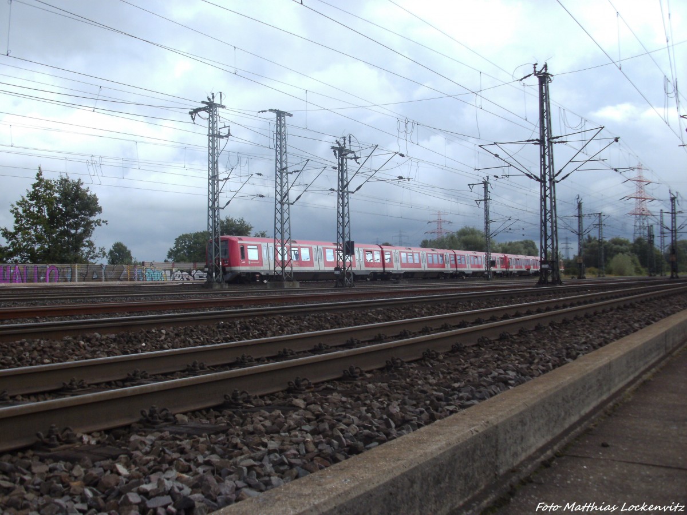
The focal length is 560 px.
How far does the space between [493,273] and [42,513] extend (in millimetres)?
54881

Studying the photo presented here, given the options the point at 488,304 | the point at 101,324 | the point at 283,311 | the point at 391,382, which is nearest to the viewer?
the point at 391,382

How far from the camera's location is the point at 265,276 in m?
33.9

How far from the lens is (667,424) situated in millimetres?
4438

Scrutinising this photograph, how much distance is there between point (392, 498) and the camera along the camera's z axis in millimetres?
2477

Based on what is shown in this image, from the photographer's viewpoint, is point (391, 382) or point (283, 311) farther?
point (283, 311)

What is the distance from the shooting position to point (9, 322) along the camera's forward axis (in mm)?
11016

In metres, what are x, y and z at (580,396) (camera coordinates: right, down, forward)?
(1.92, 1.13, 4.56)

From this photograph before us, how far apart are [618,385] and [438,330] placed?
4.22m

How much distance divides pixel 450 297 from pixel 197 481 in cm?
1347

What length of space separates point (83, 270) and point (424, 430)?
149 ft

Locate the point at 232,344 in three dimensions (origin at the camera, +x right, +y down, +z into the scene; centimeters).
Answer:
(-134, 105, 679)

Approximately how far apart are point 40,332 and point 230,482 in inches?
261

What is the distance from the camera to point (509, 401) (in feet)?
12.5

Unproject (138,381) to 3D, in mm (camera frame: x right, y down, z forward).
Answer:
(-2091, 1267, 5746)

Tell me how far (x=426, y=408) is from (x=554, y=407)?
3.25 feet

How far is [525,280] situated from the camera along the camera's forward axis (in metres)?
42.8

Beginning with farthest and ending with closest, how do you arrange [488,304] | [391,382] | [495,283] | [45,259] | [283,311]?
[45,259], [495,283], [488,304], [283,311], [391,382]

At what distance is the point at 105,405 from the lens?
163 inches

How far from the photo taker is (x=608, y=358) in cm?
532

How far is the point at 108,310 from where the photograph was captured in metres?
12.2

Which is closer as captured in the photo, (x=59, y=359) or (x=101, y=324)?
(x=59, y=359)
